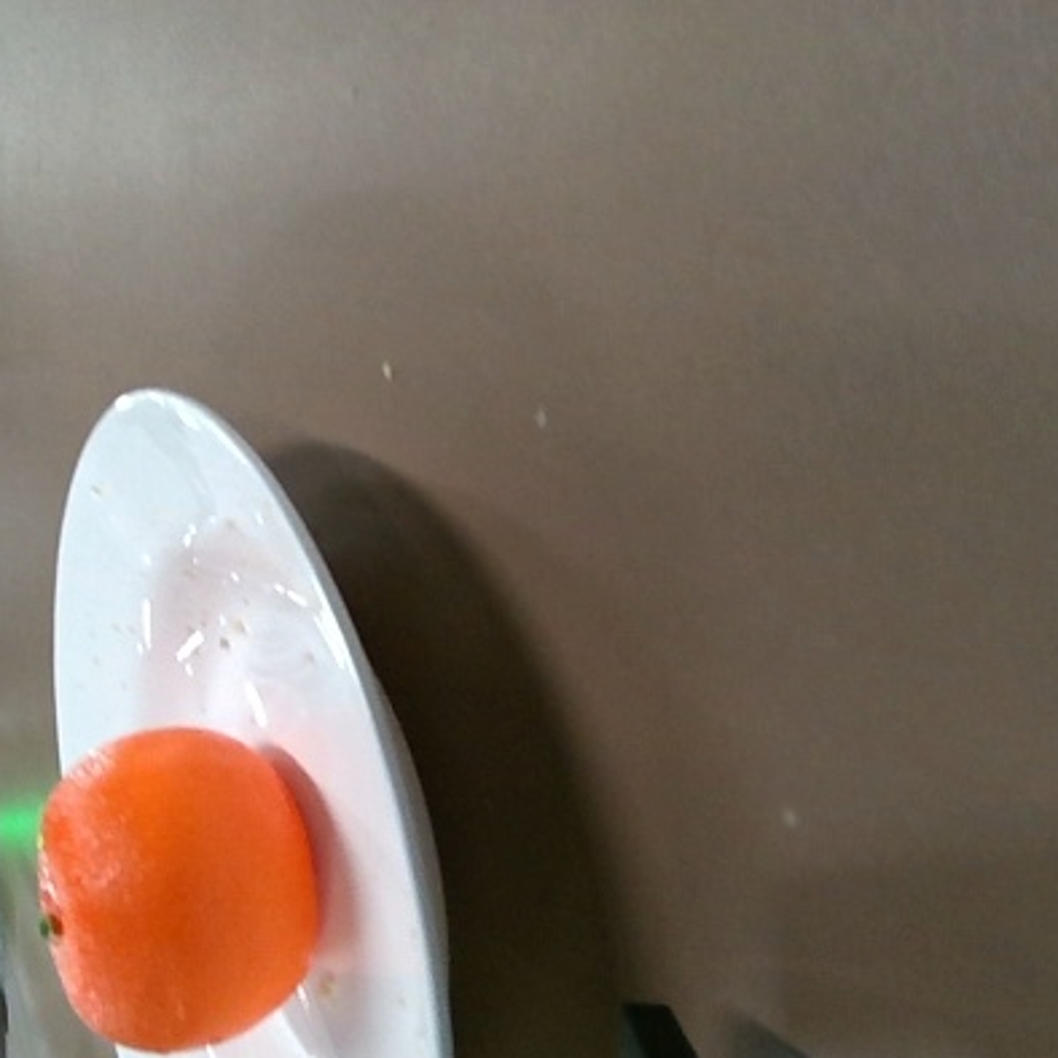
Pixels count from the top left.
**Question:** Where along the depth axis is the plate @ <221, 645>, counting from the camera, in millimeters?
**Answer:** Approximately 277mm.

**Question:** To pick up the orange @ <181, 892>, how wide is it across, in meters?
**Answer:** I'd put it at 0.062m.

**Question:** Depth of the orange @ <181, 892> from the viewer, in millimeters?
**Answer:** It's about 223mm away.

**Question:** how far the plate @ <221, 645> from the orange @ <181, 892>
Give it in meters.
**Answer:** 0.076m

